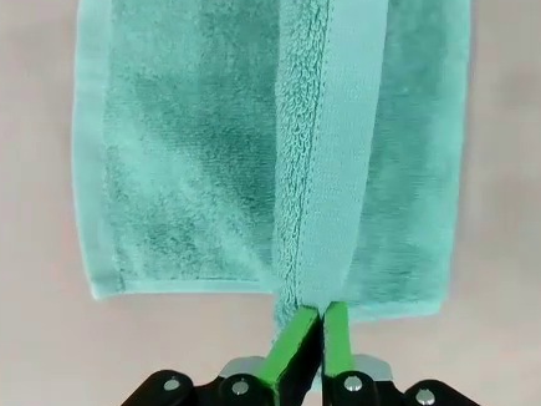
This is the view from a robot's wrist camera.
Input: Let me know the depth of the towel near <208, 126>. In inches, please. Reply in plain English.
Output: 8.4 inches.
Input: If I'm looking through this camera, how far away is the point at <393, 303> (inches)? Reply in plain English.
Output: About 9.5 inches.
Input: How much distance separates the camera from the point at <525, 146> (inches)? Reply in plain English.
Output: It's roughly 8.9 inches from the lens.
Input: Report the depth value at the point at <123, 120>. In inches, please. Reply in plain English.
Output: 8.4 inches.
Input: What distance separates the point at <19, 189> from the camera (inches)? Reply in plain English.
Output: 8.6 inches or so.
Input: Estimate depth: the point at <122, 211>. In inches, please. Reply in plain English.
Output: I'd say 8.8 inches.
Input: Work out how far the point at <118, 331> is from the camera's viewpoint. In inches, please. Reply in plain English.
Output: It's roughly 9.3 inches from the lens.
